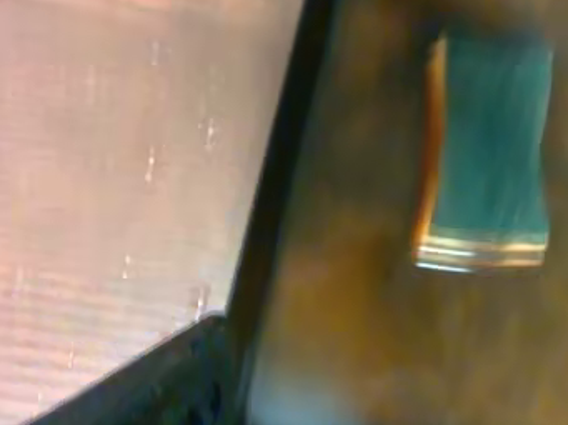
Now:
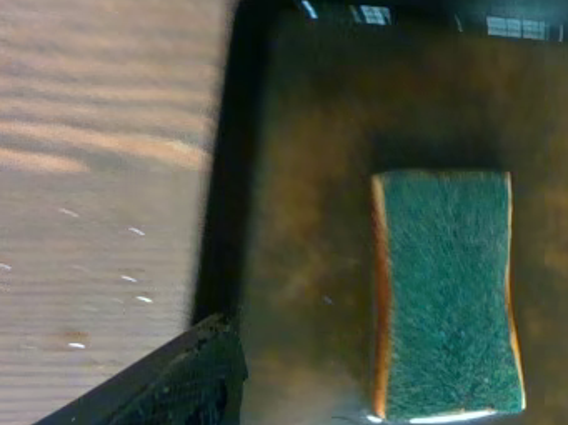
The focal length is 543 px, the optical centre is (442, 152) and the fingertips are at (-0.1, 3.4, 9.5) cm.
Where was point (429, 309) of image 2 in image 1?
[475, 153]
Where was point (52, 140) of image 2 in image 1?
out of view
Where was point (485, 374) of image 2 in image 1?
[516, 213]
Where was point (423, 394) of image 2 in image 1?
[463, 219]
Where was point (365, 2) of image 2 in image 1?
out of view
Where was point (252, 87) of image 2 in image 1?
out of view
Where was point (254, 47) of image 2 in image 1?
out of view
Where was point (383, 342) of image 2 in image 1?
[432, 176]
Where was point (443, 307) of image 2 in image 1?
[487, 152]
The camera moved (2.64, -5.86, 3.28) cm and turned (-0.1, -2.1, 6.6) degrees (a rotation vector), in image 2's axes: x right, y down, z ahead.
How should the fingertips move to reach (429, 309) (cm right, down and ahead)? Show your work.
Match in image 1: (475, 153)
Lens distortion: small
Corrected for the turn = (475, 153) rotated by (0.1, 2.1, -6.6) degrees = (495, 147)
Parallax in y = 147 − 309 = -162 px
Pixels from centre = 147 − 152 = -5 px
Depth = (focal length × move down − pixels from centre × move ahead) / parallax = (543 × (-5.86) − (-5) × 3.28) / (-162) = (-3181.98 − (-16.4)) / (-162) = -3165.58 / (-162) = 19.5 cm
Right of the camera = (x − centre x) × depth / focal length = (429 − 442) × 19.5 / 543 = -0.5 cm
Down from the camera = (y − centre y) × depth / focal length = (309 − 152) × 19.5 / 543 = 5.6 cm
Offset = (right, down, depth) − fingertips = (-0.5, 5.6, 19.5) − (-0.1, 3.4, 9.5) = (-0.4, 2.2, 10.0) cm
Between the fingers? no
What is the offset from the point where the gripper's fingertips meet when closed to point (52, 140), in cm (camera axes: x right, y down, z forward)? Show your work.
Match in image 1: out of view, so can't triangulate
Estimated depth ≈ 22.2 cm
Right of the camera ≈ -16.2 cm
Down from the camera ≈ -0.5 cm
Offset = (right, down, depth) − fingertips = (-16.2, -0.5, 22.2) − (-0.1, 3.4, 9.5) = (-16.1, -3.9, 12.7) cm
Between the fingers? no
